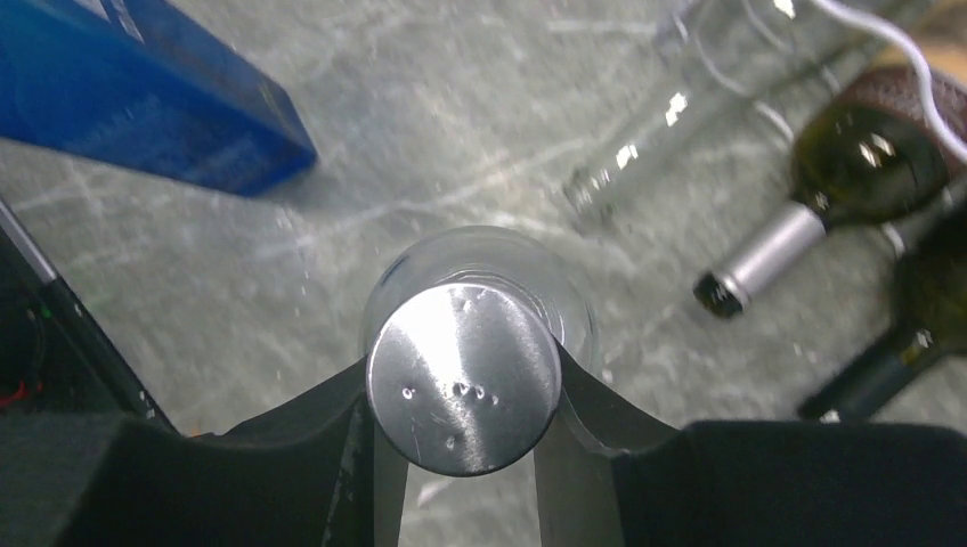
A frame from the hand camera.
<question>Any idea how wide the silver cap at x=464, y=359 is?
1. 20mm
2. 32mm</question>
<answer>2</answer>
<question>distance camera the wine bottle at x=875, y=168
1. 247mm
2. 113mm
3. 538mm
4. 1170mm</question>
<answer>1</answer>
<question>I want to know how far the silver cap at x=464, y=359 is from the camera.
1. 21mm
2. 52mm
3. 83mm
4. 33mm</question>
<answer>3</answer>
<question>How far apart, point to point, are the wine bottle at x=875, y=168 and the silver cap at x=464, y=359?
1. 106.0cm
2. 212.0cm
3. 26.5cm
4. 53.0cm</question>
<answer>3</answer>
